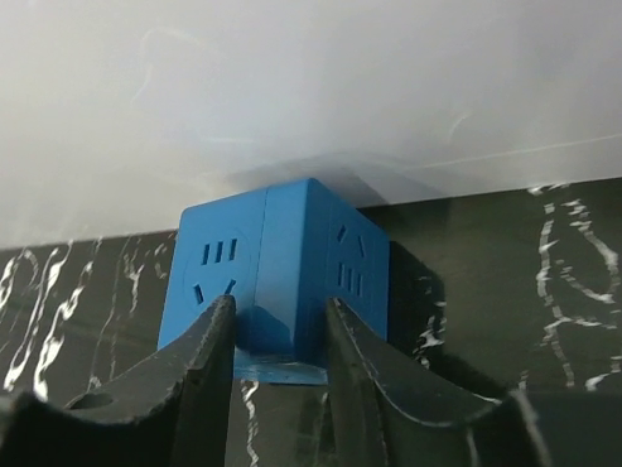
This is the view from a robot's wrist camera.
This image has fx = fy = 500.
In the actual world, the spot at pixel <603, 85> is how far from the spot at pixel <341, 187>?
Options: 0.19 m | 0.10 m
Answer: 0.10 m
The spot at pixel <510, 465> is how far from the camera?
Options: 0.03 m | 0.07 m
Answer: 0.03 m
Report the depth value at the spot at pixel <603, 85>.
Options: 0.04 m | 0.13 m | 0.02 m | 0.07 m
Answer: 0.13 m
